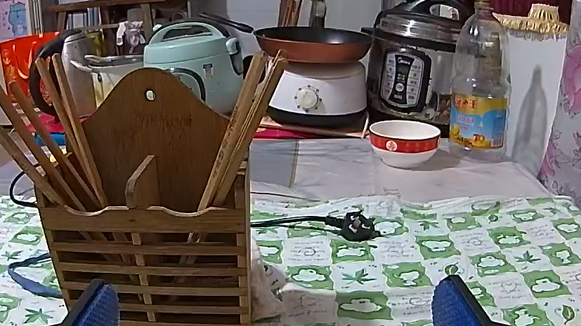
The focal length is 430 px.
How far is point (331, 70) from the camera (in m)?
0.840
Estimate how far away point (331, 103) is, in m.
0.852
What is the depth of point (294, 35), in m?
0.966
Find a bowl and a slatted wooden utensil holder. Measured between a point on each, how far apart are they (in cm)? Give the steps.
Bowl: at (402, 145), depth ≈ 65.8 cm
Slatted wooden utensil holder: at (175, 268), depth ≈ 28.0 cm
Offset across the image ≈ 28.4 cm
Depth offset = 65.8 - 28.0 = 37.8 cm
Total distance = √(offset across the image² + depth offset²) = √(28.4² + 37.8²) = 47.3 cm
